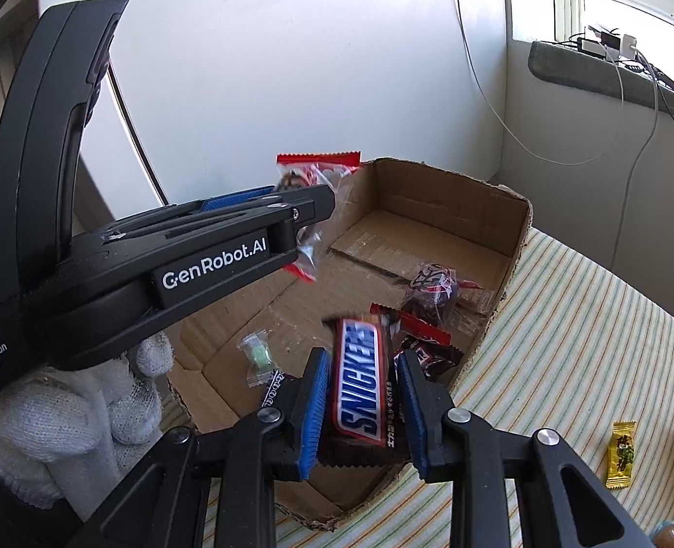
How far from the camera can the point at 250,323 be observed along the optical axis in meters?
0.23

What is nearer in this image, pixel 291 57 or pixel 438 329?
pixel 438 329

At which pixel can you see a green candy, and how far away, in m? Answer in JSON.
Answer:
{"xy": [256, 355], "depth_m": 0.196}

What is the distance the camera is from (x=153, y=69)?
0.14 meters

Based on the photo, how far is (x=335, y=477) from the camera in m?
0.14

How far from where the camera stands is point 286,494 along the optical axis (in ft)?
0.46

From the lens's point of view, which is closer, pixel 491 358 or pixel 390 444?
pixel 390 444

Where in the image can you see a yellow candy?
(621, 455)

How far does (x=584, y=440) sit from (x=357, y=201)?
0.28m

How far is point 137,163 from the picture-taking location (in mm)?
169

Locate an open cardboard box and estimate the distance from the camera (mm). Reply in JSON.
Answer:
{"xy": [520, 246], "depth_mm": 164}

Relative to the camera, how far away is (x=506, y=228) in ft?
0.74

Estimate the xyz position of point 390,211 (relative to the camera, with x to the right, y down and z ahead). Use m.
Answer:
(0.055, -0.065, 0.307)

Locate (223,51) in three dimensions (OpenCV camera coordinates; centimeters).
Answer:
(-8.9, -16.7, 16.9)

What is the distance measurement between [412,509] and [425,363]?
0.09 metres

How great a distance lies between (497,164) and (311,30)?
0.52 meters

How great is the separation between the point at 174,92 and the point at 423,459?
0.25 metres

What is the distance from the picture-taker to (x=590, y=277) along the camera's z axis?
0.20 m

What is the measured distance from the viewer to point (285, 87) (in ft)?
0.72

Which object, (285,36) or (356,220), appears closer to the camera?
(285,36)
